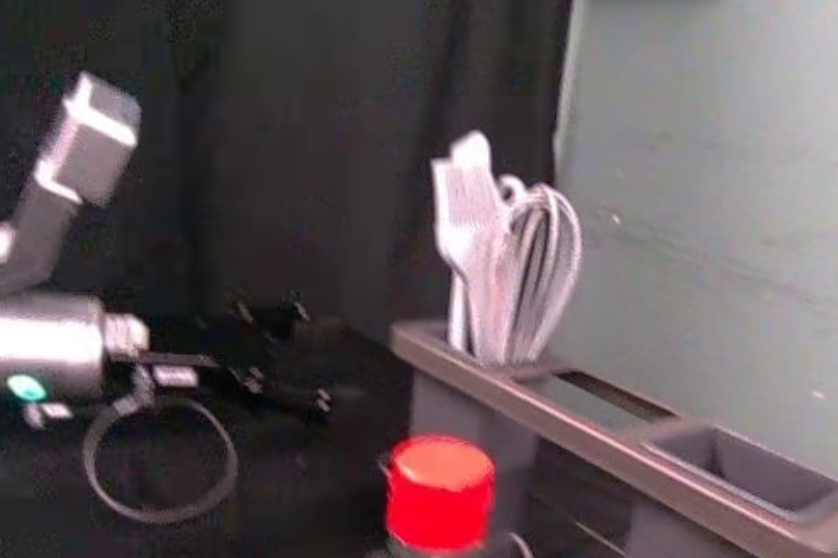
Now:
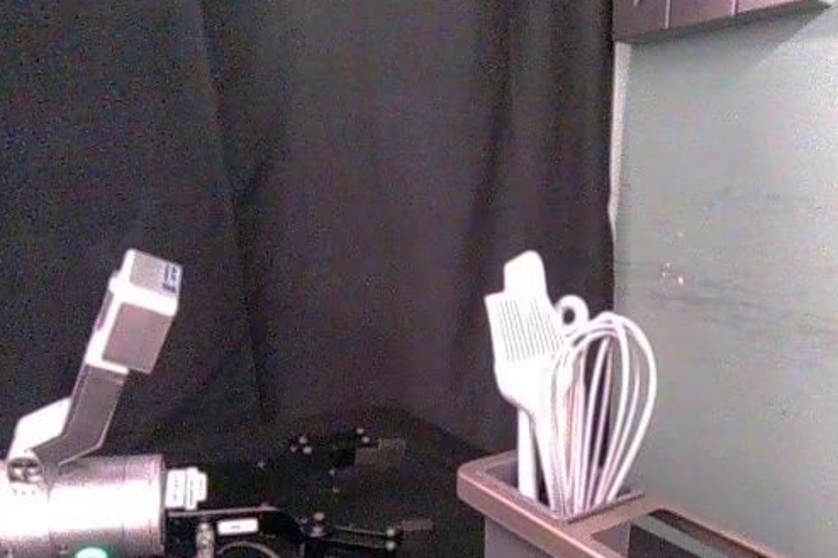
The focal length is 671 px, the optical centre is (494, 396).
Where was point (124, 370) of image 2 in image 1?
[75, 197]
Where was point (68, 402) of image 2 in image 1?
[13, 225]
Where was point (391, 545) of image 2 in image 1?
[322, 404]
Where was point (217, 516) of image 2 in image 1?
[157, 362]
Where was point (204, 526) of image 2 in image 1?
[143, 371]
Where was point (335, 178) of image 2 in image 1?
[285, 73]
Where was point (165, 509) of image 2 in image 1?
[105, 349]
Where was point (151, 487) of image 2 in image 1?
[91, 326]
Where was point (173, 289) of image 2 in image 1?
[132, 122]
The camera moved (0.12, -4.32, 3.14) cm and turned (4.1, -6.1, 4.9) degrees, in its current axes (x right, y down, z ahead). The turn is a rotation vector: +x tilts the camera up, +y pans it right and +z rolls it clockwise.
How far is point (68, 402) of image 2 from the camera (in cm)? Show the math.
In image 1: (13, 225)
Lens distortion: small
Without the rotation = (13, 225) rotated by (-4.1, 6.1, -4.9) degrees = (109, 320)
Shift in y = 320 - 402 = -82 px
Pixels from centre = 320 - 396 = -76 px
Depth = (focal length * move down - pixels from centre * move ahead) / shift = (671 * (-4.32) - (-76) * 3.14) / (-82) = (-2898.72 - (-238.64)) / (-82) = -2660.08 / (-82) = 32.4 cm
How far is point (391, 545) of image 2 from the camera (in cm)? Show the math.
In image 1: (322, 404)
Lens distortion: small
Without the rotation = (322, 404) rotated by (-4.1, 6.1, -4.9) degrees = (399, 463)
Shift in y = 463 - 545 = -82 px
Pixels from centre = 463 - 396 = 67 px
Depth = (focal length * move down - pixels from centre * move ahead) / shift = (671 * (-4.32) - 67 * 3.14) / (-82) = (-2898.72 - 210.38) / (-82) = -3109.1 / (-82) = 37.9 cm
